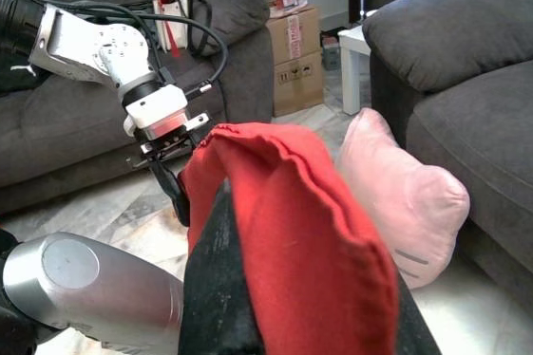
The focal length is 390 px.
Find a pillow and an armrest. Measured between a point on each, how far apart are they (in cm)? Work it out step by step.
Pillow: at (415, 202), depth ≈ 77.2 cm
Armrest: at (447, 34), depth ≈ 80.0 cm
Difference in the image plane ≈ 35.8 cm
Depth difference = 80.0 - 77.2 = 2.8 cm
Total distance = √(difference in the image plane² + depth difference²) = √(35.8² + 2.8²) = 35.9 cm
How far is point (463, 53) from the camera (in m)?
0.793
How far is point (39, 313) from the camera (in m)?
0.316
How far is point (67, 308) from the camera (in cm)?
32.3
